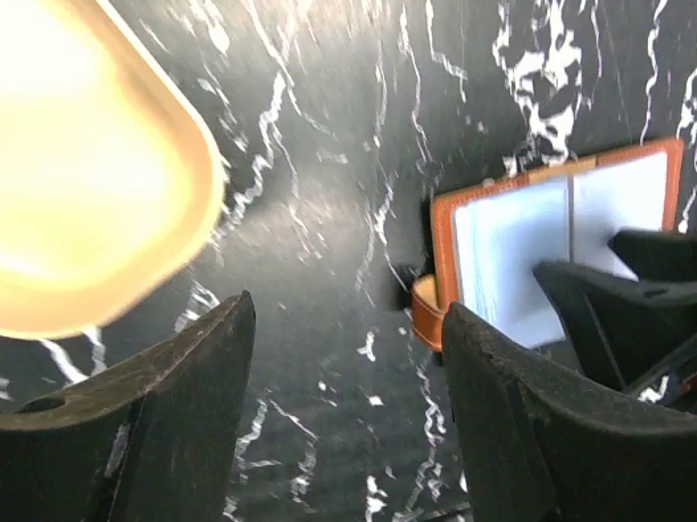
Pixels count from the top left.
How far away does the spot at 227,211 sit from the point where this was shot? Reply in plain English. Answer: Approximately 22.5 cm.
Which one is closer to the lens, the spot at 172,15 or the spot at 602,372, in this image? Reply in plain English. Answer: That would be the spot at 172,15.
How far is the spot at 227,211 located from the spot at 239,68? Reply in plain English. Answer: approx 6.0 cm
